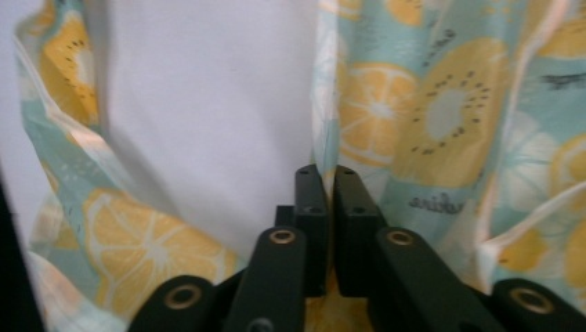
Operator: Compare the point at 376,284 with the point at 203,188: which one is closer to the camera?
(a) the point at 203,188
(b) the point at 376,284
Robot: (b) the point at 376,284
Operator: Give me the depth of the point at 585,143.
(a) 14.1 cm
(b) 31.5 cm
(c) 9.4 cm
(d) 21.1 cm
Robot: (c) 9.4 cm
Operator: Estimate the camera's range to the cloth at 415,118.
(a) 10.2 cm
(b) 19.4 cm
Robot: (a) 10.2 cm
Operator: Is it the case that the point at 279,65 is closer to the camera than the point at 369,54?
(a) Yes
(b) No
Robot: (b) No
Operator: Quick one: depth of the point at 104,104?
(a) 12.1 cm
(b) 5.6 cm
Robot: (a) 12.1 cm
